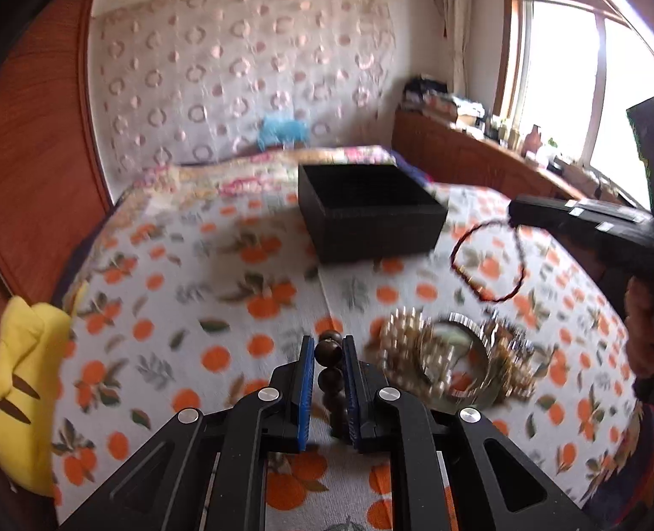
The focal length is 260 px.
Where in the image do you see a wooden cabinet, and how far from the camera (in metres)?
[478, 159], 1.315 metres

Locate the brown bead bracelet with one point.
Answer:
(329, 380)

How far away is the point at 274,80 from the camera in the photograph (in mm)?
1565

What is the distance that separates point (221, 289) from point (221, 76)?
1.931 meters

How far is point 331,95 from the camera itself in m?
1.739

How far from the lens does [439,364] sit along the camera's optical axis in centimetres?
15.1

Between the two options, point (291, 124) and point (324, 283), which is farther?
point (291, 124)

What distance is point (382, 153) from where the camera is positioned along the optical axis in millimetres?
1386

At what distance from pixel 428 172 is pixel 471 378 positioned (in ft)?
6.346

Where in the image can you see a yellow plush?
(22,372)

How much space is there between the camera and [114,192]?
1580mm

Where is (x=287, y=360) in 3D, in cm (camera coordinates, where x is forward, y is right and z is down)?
(17.1, -2.7, 6.5)

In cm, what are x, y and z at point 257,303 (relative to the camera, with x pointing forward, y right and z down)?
(20.7, -5.6, 3.1)

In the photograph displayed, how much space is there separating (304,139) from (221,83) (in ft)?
2.585

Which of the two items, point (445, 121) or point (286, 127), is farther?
point (286, 127)

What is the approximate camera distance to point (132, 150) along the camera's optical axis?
1459mm

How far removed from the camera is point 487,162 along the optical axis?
4.109 ft

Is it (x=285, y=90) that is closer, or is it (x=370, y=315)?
(x=370, y=315)

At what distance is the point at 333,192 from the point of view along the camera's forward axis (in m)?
0.321

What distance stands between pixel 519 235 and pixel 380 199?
231mm
